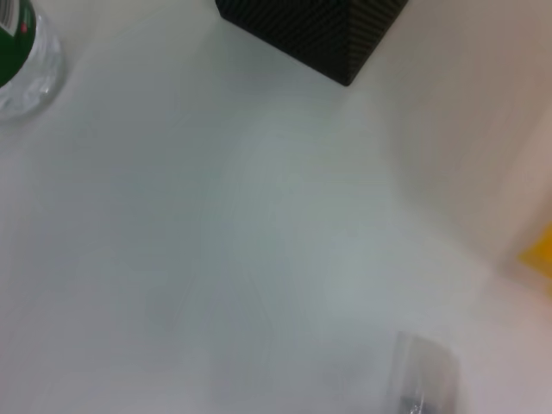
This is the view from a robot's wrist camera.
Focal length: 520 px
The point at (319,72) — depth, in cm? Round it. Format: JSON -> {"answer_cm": 24}
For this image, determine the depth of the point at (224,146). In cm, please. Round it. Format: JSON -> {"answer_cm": 23}
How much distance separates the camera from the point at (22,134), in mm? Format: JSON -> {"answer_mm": 249}
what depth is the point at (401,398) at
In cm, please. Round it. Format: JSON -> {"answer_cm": 20}
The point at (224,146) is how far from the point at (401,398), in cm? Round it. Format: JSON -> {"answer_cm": 13}
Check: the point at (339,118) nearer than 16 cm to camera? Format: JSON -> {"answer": false}
